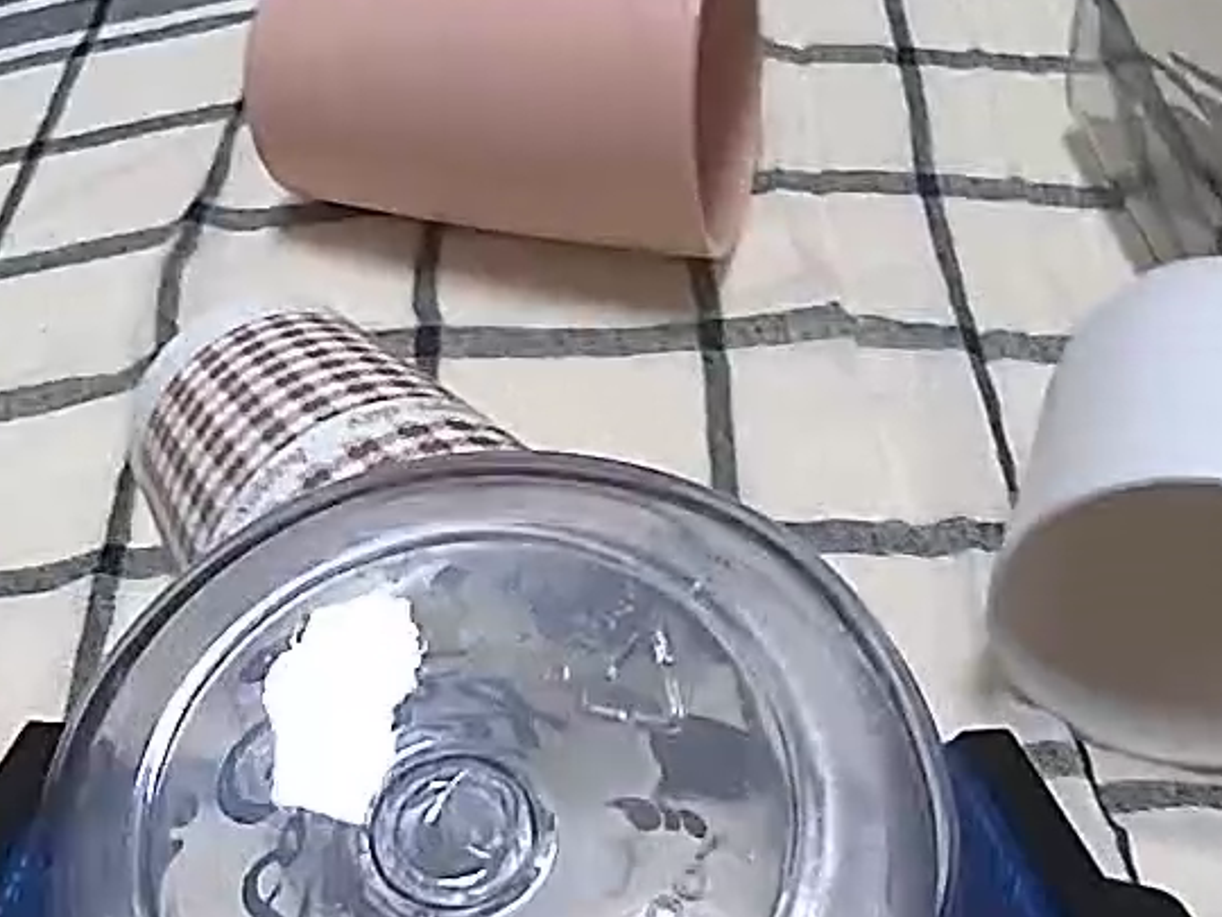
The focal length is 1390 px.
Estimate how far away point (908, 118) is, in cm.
34.3
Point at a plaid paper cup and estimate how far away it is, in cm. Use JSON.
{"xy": [261, 404], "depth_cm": 21.7}
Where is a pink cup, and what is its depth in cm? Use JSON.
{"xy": [501, 78], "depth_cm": 28.0}
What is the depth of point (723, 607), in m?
0.10
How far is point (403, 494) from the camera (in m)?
0.11
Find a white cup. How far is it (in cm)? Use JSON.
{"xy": [1205, 569], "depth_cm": 18.5}
